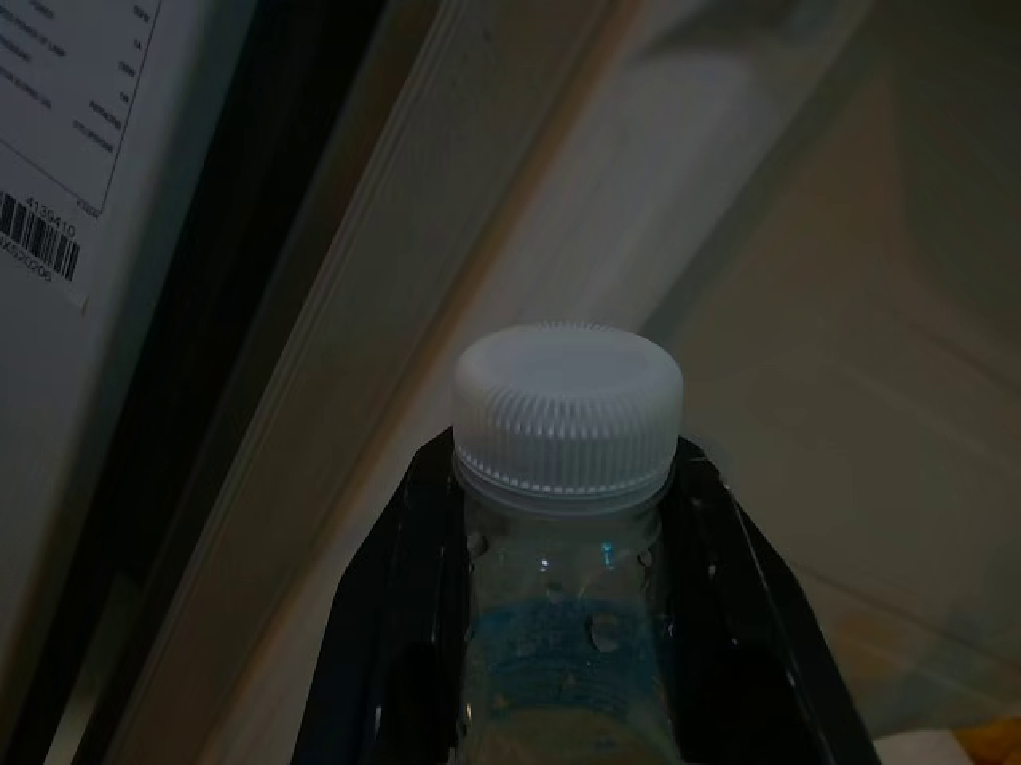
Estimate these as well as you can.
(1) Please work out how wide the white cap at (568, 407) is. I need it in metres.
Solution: 0.026
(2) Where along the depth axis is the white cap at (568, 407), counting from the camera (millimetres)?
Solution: 69
